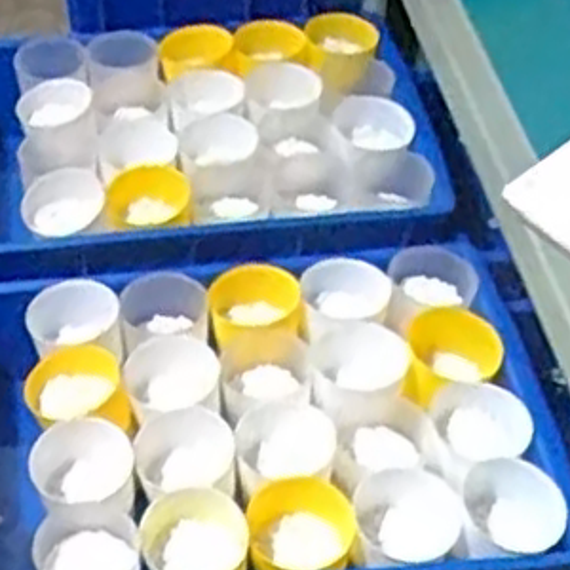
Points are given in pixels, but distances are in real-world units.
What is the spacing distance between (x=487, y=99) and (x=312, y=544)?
0.328 meters

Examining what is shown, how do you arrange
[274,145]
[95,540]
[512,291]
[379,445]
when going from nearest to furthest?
[95,540], [379,445], [512,291], [274,145]

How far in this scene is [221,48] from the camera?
3.239ft

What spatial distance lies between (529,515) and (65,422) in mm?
289

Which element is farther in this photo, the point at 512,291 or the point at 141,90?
the point at 141,90

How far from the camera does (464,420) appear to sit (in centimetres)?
77.4

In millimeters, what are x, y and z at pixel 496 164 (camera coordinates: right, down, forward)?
(144, -82, 824)

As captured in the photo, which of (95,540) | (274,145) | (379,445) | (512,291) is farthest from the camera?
(274,145)

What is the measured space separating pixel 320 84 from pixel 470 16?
0.471ft

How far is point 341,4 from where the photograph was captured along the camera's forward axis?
1.045 m

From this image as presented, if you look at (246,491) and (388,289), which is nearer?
(246,491)

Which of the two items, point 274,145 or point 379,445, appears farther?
point 274,145

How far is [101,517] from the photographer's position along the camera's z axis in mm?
677

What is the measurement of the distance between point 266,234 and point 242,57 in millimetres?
192

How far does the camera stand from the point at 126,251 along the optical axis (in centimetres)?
81.6

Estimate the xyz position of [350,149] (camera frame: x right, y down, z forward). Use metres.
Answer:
(0.049, -0.102, 0.903)

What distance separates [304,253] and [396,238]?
71mm

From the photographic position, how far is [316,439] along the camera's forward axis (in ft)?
2.394

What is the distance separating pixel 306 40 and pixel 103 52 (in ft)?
0.553

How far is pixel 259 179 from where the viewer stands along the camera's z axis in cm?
88.0

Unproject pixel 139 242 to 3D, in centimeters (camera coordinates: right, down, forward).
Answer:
(-10.5, -3.1, 83.2)

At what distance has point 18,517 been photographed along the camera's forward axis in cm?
78.4

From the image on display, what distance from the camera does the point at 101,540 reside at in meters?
0.675
